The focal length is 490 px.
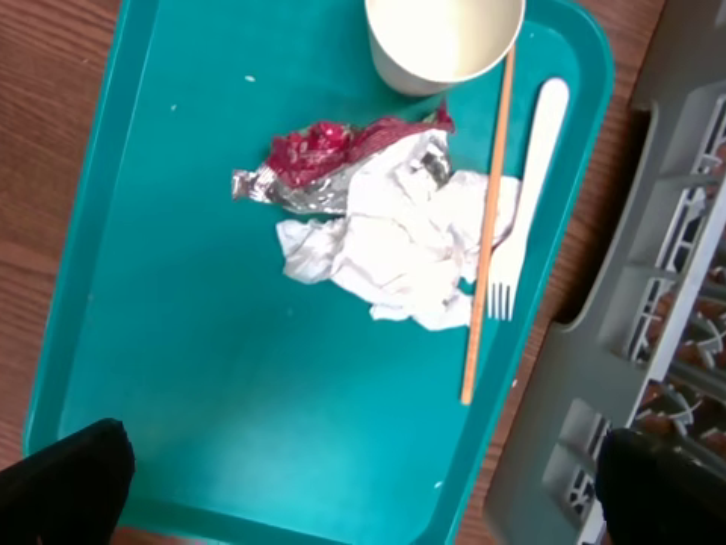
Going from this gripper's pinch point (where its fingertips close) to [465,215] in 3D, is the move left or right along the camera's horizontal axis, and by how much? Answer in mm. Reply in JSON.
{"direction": "right", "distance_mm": 67}

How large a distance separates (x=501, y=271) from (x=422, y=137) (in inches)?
4.37

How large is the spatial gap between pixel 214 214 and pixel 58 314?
0.116 metres

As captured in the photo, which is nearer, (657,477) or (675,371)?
(657,477)

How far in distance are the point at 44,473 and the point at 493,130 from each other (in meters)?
0.305

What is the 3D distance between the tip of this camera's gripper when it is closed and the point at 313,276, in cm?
21.8

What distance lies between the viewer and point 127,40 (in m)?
0.288

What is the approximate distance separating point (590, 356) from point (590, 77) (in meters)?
0.177

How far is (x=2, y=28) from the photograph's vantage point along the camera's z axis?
0.297 meters

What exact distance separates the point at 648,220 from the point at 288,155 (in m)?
0.210

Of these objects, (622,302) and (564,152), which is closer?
(622,302)

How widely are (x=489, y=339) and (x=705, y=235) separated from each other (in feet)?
0.478

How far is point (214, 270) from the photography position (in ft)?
1.058

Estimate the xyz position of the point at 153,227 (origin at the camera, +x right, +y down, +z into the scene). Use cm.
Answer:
(-13.5, -2.9, 31.7)

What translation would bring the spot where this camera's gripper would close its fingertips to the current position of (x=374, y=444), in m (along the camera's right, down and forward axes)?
(0.008, 0.088, 0.253)

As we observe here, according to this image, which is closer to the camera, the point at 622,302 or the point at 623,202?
the point at 622,302

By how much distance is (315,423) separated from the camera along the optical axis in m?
0.343

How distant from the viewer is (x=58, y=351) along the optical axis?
1.038 feet

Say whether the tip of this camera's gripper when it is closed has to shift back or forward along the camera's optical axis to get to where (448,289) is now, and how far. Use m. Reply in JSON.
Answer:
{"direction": "forward", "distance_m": 0.206}

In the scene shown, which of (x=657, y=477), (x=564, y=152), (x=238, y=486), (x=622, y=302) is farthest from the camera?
(x=238, y=486)

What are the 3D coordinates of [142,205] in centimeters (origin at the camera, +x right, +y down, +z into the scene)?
(-14.0, -4.3, 31.4)

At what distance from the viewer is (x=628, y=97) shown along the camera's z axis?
325mm

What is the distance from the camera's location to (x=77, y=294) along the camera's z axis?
1.035 feet

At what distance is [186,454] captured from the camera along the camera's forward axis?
0.341 m

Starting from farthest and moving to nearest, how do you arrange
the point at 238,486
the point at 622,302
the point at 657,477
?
the point at 238,486 → the point at 622,302 → the point at 657,477

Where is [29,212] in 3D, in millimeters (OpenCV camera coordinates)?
(-214, -38, 314)

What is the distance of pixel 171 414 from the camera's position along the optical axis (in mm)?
336
